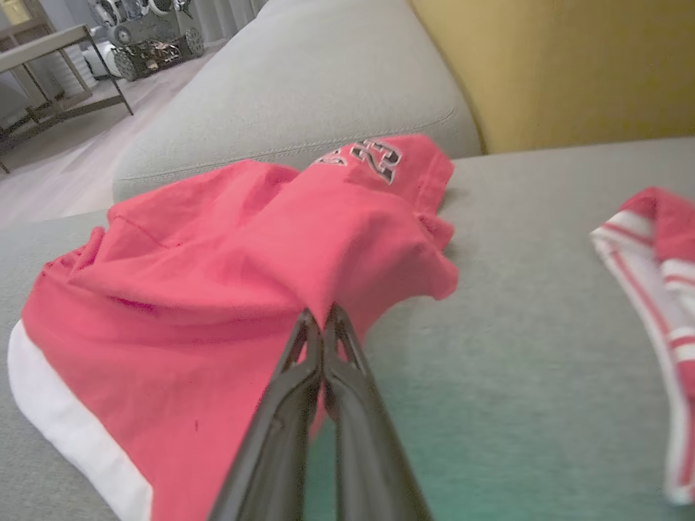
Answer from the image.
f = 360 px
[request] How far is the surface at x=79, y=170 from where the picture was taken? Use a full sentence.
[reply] From where the picture was taken, the surface at x=79, y=170 is about 1.536 m away.
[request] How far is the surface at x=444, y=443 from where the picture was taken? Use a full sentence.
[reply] From where the picture was taken, the surface at x=444, y=443 is about 0.139 m away.
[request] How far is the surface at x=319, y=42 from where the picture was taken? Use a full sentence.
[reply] From where the picture was taken, the surface at x=319, y=42 is about 0.730 m away.
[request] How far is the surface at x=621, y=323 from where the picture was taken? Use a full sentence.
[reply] From where the picture was taken, the surface at x=621, y=323 is about 0.167 m away.
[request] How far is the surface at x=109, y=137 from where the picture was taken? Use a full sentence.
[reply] From where the picture was taken, the surface at x=109, y=137 is about 1.798 m away.
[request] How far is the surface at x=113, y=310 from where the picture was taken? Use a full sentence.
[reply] From where the picture was taken, the surface at x=113, y=310 is about 0.181 m away.
